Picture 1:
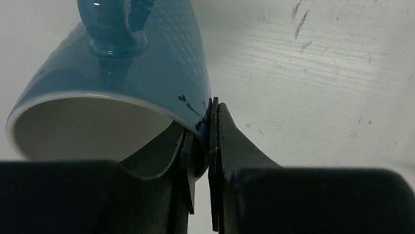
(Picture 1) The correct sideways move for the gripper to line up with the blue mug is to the left.
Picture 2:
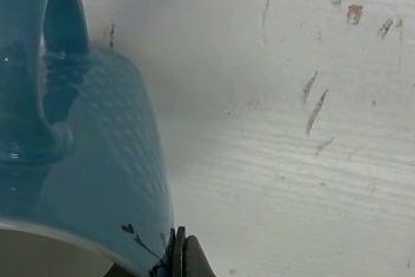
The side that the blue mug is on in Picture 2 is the left.
